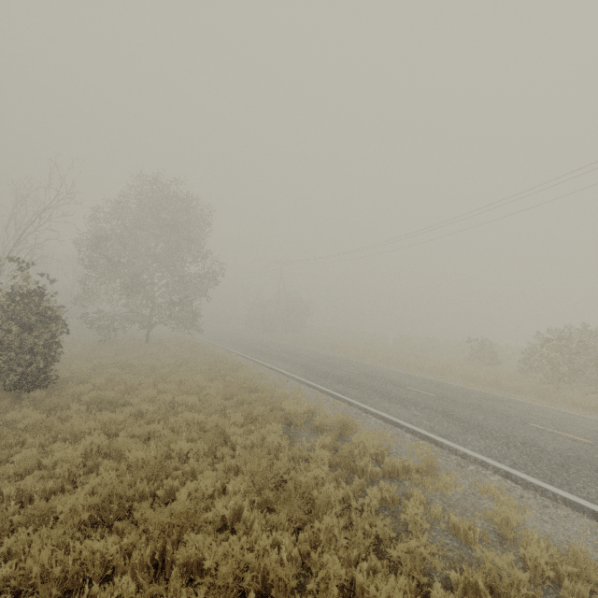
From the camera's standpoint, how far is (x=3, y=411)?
8914 mm

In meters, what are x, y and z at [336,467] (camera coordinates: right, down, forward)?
(0.87, 3.88, 6.89)

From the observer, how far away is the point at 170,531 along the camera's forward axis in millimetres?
4461

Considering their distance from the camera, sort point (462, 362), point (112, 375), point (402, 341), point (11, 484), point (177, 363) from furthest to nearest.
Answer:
point (402, 341)
point (462, 362)
point (177, 363)
point (112, 375)
point (11, 484)

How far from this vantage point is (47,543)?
419 cm

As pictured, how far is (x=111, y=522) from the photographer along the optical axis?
5.11m

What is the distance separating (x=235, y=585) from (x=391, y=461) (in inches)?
163

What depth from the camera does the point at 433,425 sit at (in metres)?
9.39

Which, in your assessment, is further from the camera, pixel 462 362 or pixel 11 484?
pixel 462 362

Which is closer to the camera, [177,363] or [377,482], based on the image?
[377,482]

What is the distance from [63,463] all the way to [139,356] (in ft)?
49.3

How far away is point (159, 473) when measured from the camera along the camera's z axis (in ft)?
19.6

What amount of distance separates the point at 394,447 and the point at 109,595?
676cm

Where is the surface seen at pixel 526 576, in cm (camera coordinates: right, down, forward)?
(287, 351, 378)

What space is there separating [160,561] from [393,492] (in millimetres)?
3976

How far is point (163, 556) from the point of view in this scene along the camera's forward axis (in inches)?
174

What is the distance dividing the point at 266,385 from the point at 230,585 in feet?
35.0

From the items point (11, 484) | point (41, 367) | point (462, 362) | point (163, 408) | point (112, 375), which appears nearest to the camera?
point (11, 484)

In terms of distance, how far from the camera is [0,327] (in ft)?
35.4

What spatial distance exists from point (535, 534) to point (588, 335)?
18.1m

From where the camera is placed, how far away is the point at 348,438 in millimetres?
8609

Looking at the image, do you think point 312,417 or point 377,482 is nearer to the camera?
point 377,482
